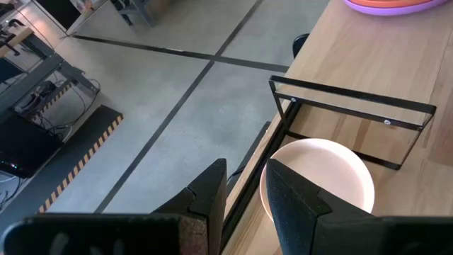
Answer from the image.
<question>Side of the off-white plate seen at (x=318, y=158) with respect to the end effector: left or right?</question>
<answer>Right.</answer>
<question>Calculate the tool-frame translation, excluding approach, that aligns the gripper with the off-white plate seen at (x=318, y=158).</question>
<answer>Right 0.164 m; down 0.147 m.</answer>
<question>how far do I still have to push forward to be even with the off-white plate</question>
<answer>0.300 m.</answer>
